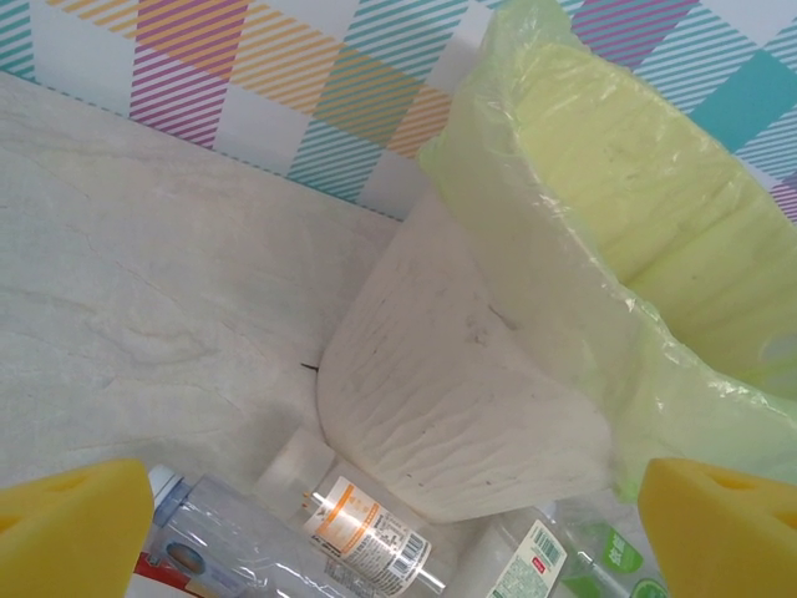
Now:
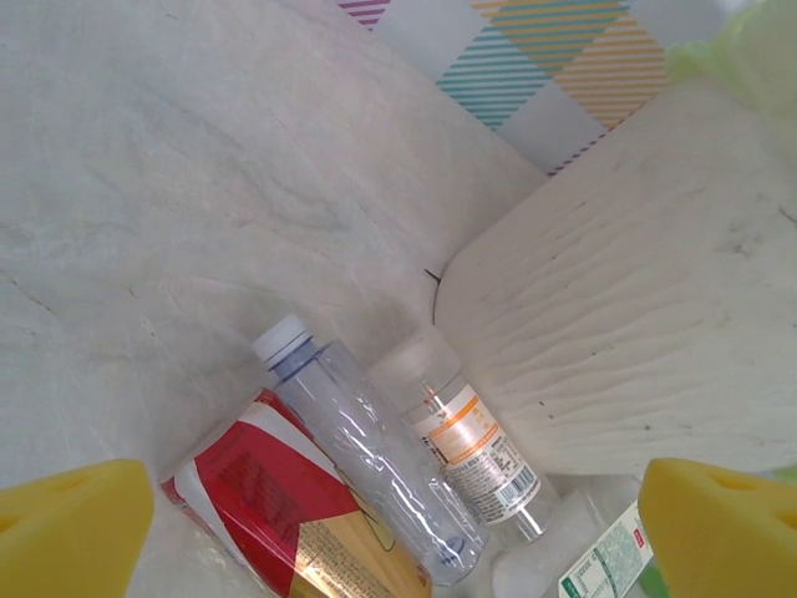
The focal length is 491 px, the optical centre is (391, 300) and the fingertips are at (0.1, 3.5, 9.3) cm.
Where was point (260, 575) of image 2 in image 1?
out of view
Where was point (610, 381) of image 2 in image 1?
[444, 452]
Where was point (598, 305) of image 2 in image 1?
[412, 392]
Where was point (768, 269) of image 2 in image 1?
[499, 355]
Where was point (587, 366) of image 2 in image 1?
[424, 442]
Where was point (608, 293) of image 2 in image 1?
[415, 381]
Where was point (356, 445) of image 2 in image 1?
[236, 573]
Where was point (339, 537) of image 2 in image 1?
out of view
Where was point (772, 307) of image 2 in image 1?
[513, 383]
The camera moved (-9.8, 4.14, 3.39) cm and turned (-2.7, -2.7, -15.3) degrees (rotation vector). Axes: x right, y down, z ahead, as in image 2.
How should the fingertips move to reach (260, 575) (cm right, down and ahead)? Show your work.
Match in image 1: out of view, so can't triangulate
Depth by eye ≈ 21.6 cm
Right of the camera ≈ -5.8 cm
Down from the camera ≈ 12.3 cm
From the fingertips = (right, down, depth) - fingertips = (-5.8, 12.3, 21.6) - (0.1, 3.5, 9.3) = (-5.9, 8.8, 12.3) cm
Between the fingers? no
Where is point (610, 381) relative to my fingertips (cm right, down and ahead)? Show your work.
Match in image 1: (444, 452)
Lens distortion: small
Corrected for the turn = (444, 452) rotated by (2.7, 2.7, 15.3) degrees = (428, 439)
Disparity in x = 428 - 610 = -182 px
Pixels from centre = 428 - 391 = 37 px
Depth = (focal length · move right - pixels from centre · move ahead) / disparity = (491 · (-9.8) - 37 · 3.39) / (-182) = (-4811.8 - 125.43) / (-182) = -4937.23 / (-182) = 27.1 cm
Right of the camera = (x - centre x) · depth / focal length = (610 - 391) · 27.1 / 491 = 12.1 cm
Down from the camera = (y - centre y) · depth / focal length = (381 - 300) · 27.1 / 491 = 4.5 cm
From the fingertips = (right, down, depth) - fingertips = (12.1, 4.5, 27.1) - (0.1, 3.5, 9.3) = (12.0, 1.0, 17.8) cm
Between the fingers? no
